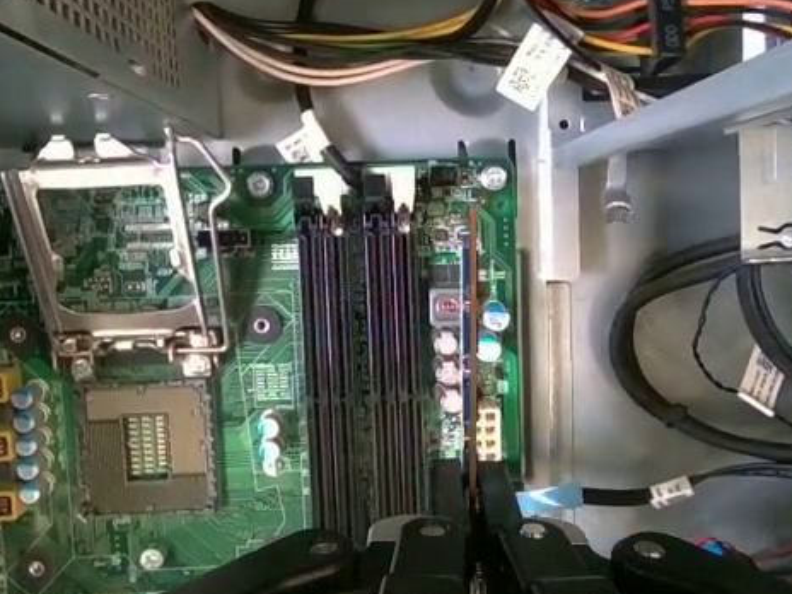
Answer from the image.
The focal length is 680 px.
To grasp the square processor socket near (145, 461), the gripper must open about four centimetres.
